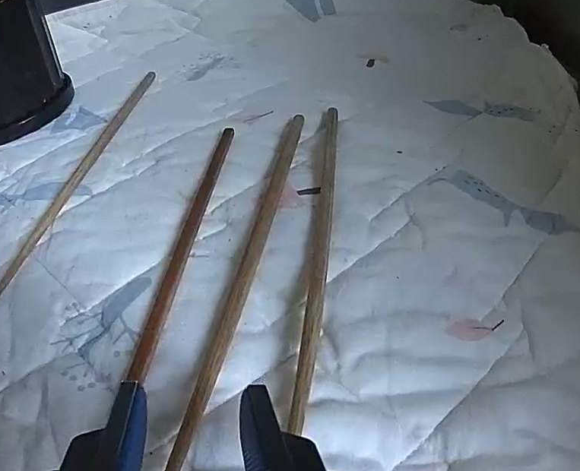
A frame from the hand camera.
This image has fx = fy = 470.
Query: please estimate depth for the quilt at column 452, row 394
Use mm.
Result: 164
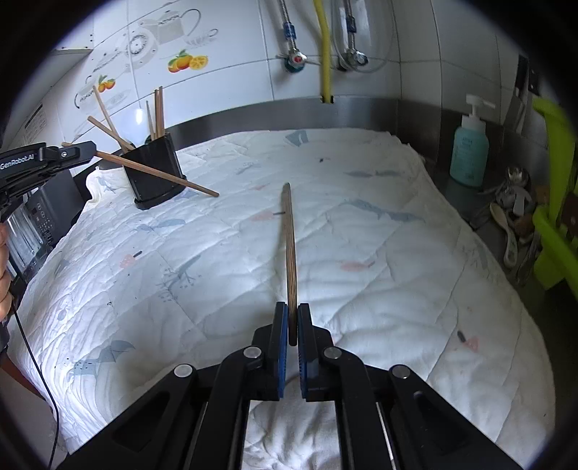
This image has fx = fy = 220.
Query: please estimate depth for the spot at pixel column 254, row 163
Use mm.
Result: 397
